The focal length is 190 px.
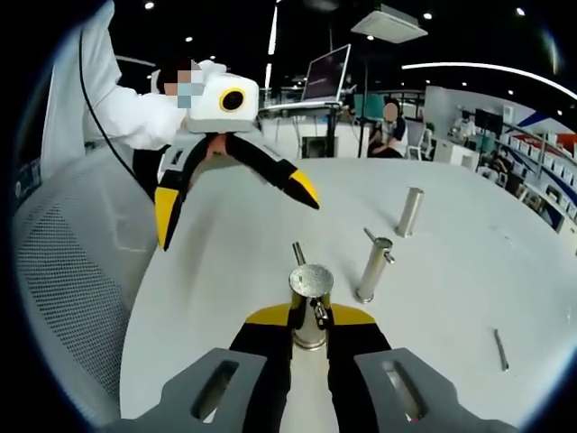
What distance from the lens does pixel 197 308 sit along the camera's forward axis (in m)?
0.137

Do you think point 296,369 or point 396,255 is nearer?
point 296,369

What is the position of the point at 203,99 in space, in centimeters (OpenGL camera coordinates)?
(-9.3, 11.5, -13.8)

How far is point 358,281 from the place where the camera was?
0.550 feet

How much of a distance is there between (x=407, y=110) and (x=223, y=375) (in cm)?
564.9

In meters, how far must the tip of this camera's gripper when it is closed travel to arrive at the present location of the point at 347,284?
0.056

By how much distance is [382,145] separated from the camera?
6.700ft

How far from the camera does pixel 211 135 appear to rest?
7.31 inches

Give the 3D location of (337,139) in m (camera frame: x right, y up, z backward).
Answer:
(0.409, 0.891, -1.945)

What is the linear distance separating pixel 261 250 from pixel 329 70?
2.378 ft

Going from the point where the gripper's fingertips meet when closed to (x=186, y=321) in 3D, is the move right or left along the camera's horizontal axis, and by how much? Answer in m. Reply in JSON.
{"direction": "left", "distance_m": 0.101}

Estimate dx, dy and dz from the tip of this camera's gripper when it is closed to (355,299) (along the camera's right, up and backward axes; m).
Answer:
(0.044, -0.007, -0.026)

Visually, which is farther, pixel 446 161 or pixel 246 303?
pixel 446 161

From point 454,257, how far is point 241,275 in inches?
10.16

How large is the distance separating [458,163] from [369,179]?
11.122 ft

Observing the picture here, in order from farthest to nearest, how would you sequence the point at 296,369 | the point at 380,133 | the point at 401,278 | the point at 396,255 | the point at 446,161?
the point at 446,161 → the point at 380,133 → the point at 396,255 → the point at 401,278 → the point at 296,369

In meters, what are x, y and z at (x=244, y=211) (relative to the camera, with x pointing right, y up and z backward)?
(-0.084, 0.013, -0.280)

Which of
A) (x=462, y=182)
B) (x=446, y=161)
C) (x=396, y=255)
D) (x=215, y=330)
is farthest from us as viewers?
(x=446, y=161)

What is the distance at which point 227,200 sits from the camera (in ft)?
1.020

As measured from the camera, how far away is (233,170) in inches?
17.78

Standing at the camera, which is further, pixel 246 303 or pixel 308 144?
pixel 308 144

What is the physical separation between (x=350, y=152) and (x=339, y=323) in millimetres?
2147

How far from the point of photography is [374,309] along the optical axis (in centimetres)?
14.1

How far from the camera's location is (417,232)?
233mm

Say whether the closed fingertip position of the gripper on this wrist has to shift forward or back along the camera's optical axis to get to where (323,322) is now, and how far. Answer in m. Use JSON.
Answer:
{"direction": "back", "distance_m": 0.042}

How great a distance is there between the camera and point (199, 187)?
0.370 meters

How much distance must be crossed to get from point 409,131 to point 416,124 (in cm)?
19.2
